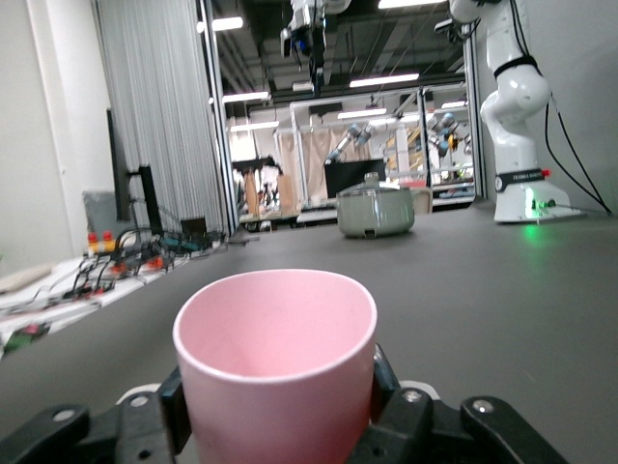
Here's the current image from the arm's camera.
which one closer to camera, the spot at pixel (146, 94) or the spot at pixel (431, 358)?
spot at pixel (431, 358)
What's the camera's distance to the spot at pixel (69, 77), in meters? No need to be exact. Number only.
2.40
Tell me how far it is between the spot at pixel (153, 123) and the spot at pixel (56, 276). Give it in meters. No need to be exact. Number only.
2.04
I'm trying to tell which is farther from the camera, the spot at pixel (337, 287) or the spot at pixel (97, 331).
spot at pixel (97, 331)
What's nearer the camera in this picture, the spot at pixel (56, 276) or the spot at pixel (153, 123)?
spot at pixel (56, 276)
